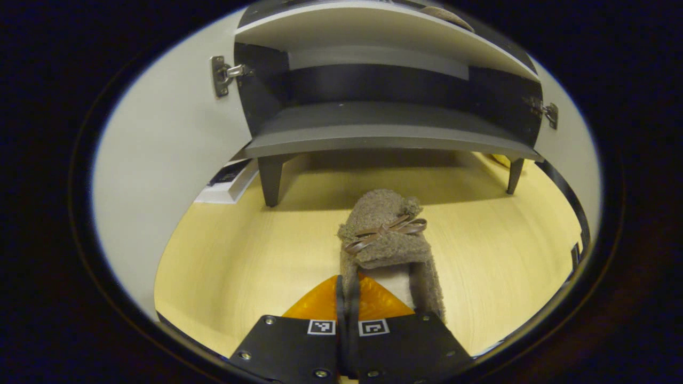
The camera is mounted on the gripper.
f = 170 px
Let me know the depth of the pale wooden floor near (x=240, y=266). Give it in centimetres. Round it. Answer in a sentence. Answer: The camera is separated from the pale wooden floor near (x=240, y=266) by 19 cm.
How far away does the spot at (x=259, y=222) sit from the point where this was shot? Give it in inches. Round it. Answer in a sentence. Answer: The distance between the lens and the spot at (x=259, y=222) is 10 in.
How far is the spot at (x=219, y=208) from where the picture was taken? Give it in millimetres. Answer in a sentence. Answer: The spot at (x=219, y=208) appears at a camera distance of 291 mm.
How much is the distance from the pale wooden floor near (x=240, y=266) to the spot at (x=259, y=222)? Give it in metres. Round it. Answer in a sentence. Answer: The actual distance between the pale wooden floor near (x=240, y=266) and the spot at (x=259, y=222) is close to 0.09 m.
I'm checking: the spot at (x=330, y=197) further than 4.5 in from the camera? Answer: Yep.
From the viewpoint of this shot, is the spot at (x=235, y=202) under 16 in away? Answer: Yep.
